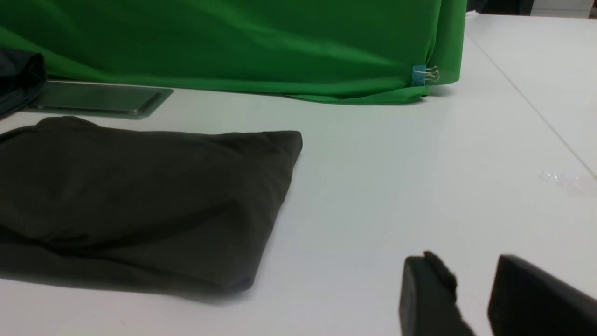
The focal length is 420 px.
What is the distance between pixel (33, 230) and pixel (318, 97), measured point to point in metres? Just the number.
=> 0.45
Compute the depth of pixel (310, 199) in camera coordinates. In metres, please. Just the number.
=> 0.42
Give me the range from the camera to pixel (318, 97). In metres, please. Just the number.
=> 0.68
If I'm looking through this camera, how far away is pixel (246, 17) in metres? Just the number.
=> 0.65
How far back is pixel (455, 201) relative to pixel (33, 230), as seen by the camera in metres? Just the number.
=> 0.09
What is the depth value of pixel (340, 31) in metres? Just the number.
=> 0.66
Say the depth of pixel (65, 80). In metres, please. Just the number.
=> 0.72
